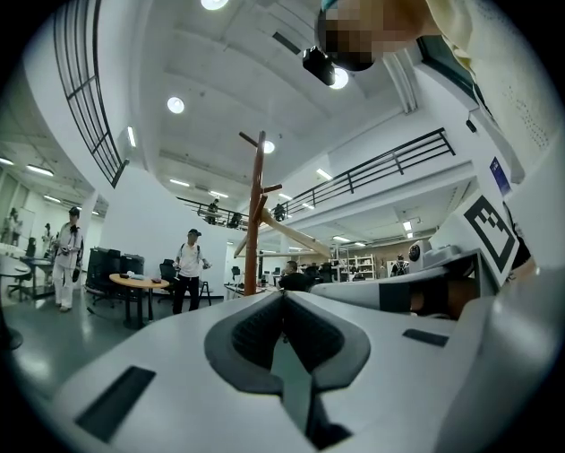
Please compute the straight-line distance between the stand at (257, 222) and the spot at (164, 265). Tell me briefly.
It comes to 443 cm.

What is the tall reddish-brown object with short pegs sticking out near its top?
It looks like a wooden coat rack.

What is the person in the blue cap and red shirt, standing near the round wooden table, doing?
The person standing near the round wooden table is wearing a white shirt, not a red one, and seems to be just standing there.

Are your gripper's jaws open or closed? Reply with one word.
Open

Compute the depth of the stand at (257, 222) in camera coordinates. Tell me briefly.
Estimated at 41 cm.

